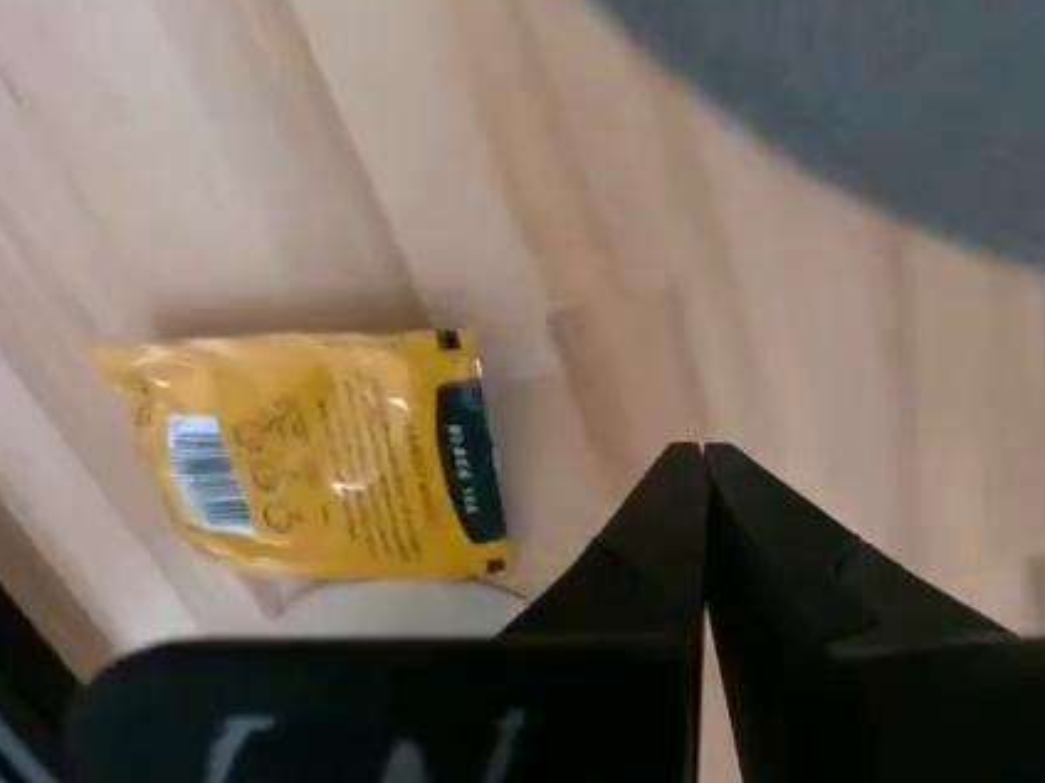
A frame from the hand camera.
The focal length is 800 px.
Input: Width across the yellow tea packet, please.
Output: 2.8 inches.
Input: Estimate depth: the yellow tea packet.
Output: 6.2 inches.
